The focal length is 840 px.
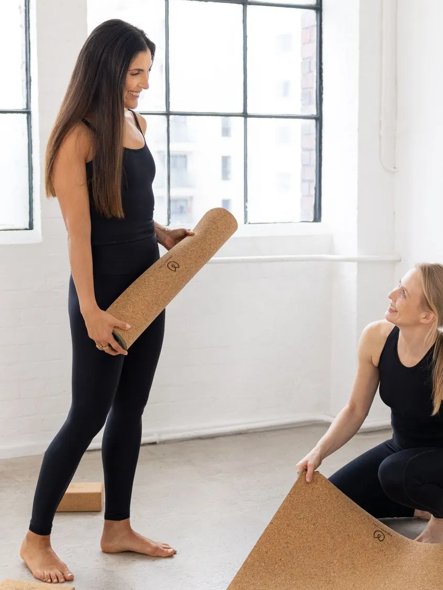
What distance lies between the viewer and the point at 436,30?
3655 millimetres

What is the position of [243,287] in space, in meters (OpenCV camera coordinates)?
(0.10, -0.03, 3.98)

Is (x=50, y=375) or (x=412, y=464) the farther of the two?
(x=50, y=375)

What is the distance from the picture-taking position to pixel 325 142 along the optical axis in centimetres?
420

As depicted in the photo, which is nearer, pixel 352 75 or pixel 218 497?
pixel 218 497

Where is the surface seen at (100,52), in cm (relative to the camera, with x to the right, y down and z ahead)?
(-33, -66, 228)

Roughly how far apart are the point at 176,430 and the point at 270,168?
1.37m

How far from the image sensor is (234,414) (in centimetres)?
402

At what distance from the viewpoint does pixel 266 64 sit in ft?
13.5

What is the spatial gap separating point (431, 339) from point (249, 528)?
2.97 feet

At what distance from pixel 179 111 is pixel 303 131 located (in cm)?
67

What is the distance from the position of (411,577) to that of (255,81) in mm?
2607

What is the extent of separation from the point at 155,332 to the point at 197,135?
176cm

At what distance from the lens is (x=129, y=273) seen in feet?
7.90

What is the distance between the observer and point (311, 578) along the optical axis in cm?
224

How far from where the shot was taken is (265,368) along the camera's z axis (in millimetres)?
4072

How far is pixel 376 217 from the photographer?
398 centimetres

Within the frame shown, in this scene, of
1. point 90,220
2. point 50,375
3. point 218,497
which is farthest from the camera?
point 50,375

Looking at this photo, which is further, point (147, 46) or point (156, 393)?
point (156, 393)

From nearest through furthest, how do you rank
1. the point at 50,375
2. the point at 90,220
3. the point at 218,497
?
the point at 90,220 → the point at 218,497 → the point at 50,375

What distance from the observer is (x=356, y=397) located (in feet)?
8.41

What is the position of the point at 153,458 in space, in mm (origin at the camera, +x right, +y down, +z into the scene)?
(-294, 706, 3585)

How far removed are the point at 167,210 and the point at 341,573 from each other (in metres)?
2.14
